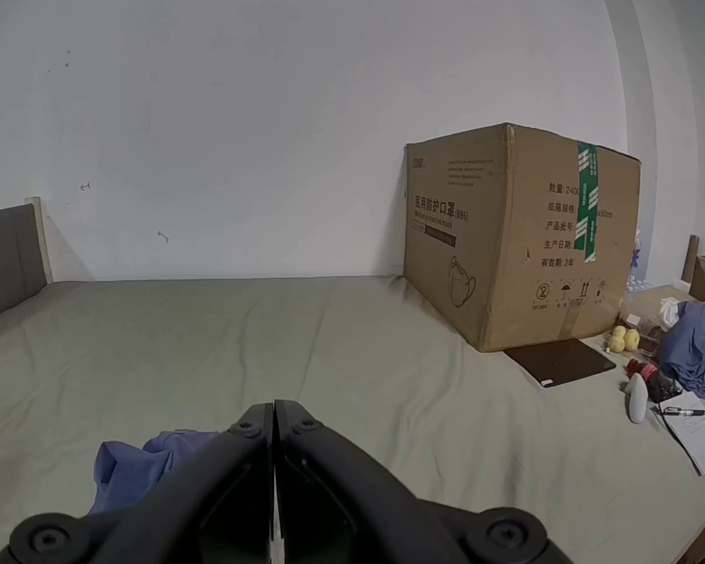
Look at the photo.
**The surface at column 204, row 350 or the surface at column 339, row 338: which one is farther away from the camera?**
the surface at column 339, row 338

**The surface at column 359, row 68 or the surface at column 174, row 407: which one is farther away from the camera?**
the surface at column 359, row 68

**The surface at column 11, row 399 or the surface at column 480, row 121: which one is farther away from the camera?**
the surface at column 480, row 121

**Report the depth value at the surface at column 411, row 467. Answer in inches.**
about 15.6 inches

